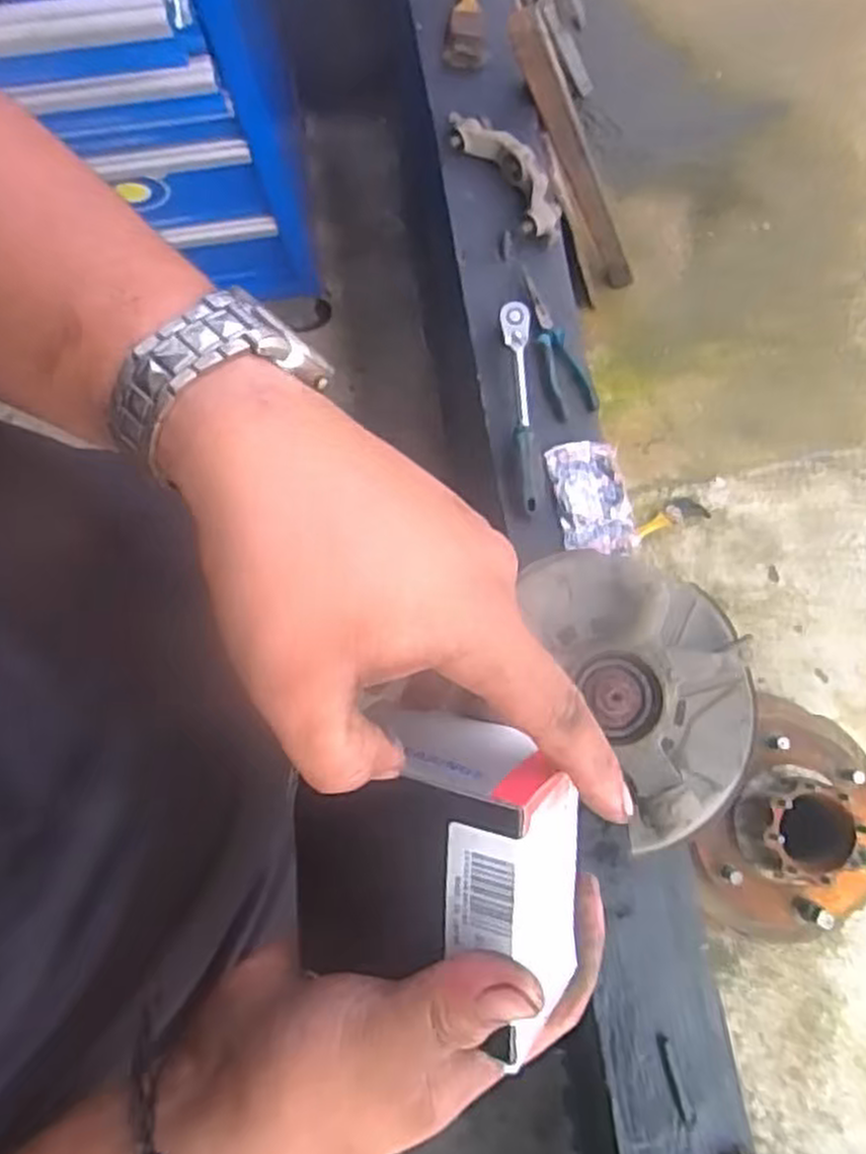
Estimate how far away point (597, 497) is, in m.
0.92
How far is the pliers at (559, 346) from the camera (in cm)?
95.9
